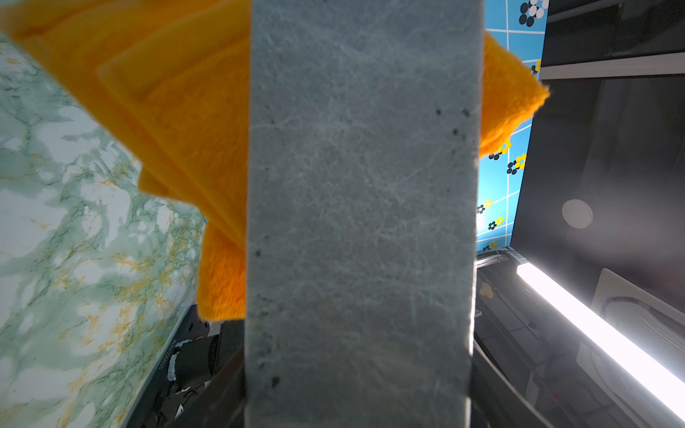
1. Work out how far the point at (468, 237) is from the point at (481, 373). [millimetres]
roughly 38 mm
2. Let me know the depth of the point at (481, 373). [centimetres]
roughly 6.9 cm
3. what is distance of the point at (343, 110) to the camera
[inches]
roughly 2.5 in
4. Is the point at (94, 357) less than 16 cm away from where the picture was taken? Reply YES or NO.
NO
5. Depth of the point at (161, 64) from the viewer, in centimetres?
roughly 7.7 cm
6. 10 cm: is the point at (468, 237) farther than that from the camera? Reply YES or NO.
NO
